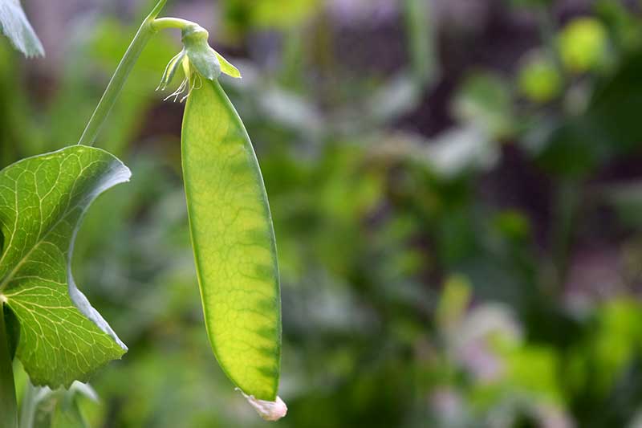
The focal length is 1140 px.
Looking at this picture, how long is the green pea pod at (232, 242)? Measure in inches. Digits only.
2.8

I want to know how far the green pea pod at (232, 242) is from the camera. Measure in inches. Digits only.
9.7

I'd like to know the width of the green pea pod at (232, 242). Measure in inches. Digits only.
0.7

